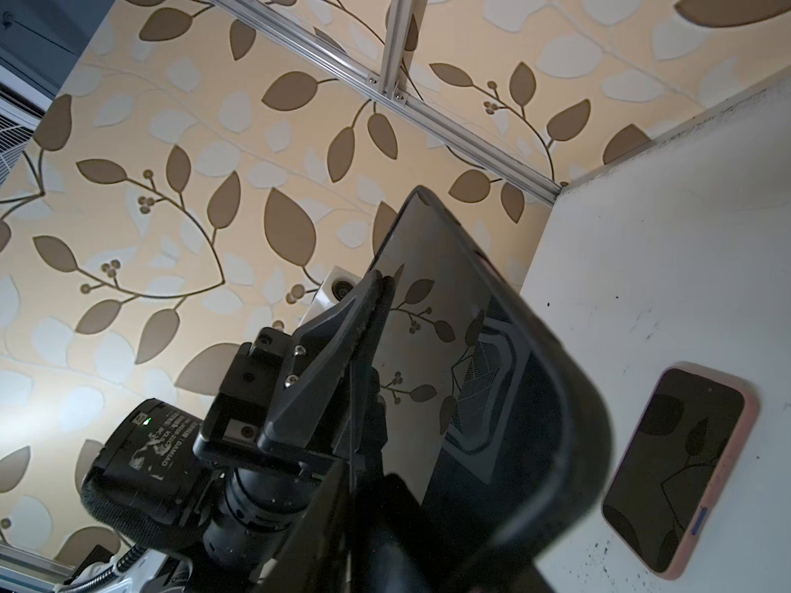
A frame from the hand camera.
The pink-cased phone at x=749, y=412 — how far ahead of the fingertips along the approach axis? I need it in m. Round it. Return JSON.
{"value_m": 0.12}
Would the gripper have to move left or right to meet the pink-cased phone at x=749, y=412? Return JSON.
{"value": "right"}
